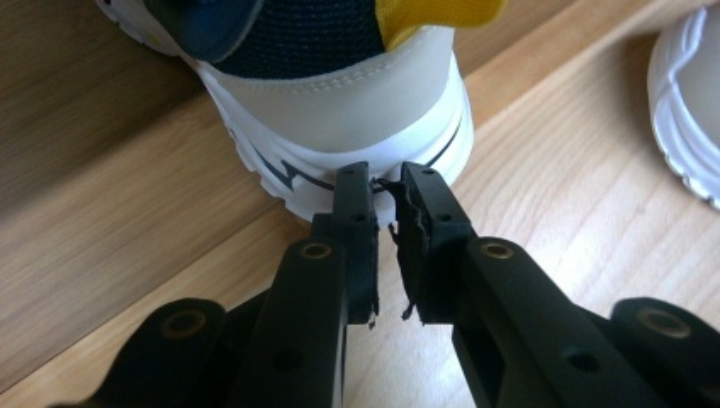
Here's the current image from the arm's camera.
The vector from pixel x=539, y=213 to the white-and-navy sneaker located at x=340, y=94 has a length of 10.4 cm.
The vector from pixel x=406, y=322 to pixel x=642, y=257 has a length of 10.5 cm.
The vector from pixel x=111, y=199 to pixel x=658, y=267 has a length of 22.4 cm.
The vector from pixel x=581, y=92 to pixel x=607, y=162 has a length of 3.4 cm.
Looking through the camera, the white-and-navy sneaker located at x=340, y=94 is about 9.7 cm away.
